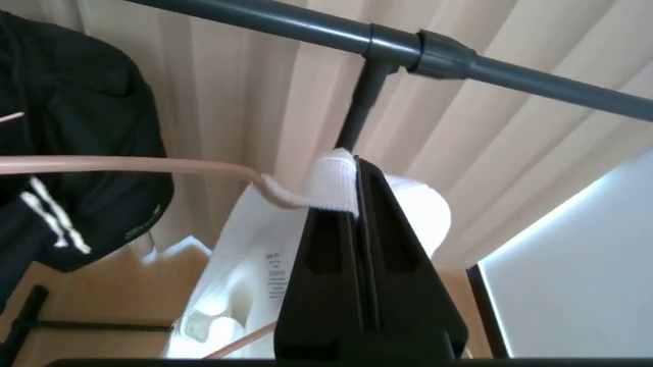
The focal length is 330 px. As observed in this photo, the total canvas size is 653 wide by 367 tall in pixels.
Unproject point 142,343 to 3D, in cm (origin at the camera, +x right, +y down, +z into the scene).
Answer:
(-59.1, 52.4, 107.0)

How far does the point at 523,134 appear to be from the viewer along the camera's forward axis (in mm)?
870

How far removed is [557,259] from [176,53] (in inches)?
50.26

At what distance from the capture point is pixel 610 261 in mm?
938

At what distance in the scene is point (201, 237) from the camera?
125.8 centimetres

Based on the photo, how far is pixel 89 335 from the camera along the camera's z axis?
1.049 metres

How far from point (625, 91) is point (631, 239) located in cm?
42.3

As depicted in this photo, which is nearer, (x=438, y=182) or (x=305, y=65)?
(x=305, y=65)

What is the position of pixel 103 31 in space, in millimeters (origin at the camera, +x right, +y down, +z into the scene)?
(-426, -293, 637)

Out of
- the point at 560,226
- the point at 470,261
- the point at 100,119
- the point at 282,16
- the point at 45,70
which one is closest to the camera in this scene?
the point at 282,16

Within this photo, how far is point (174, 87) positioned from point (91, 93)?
365 mm

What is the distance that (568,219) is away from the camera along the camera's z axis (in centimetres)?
107.6

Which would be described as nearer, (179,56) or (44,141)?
(44,141)

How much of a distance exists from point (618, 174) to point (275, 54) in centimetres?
101.7

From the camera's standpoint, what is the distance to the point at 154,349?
106.7cm

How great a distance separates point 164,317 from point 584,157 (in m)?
1.401

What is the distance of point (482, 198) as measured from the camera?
109.4cm

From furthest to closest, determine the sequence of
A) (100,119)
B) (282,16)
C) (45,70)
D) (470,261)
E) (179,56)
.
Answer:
(470,261)
(179,56)
(100,119)
(45,70)
(282,16)

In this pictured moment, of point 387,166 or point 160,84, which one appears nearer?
point 160,84

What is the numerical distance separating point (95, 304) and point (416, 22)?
1.276 metres

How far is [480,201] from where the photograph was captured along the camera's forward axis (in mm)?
1104

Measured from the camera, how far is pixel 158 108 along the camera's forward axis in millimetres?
802

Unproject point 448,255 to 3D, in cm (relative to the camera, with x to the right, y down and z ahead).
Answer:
(53.1, 31.1, 141.1)
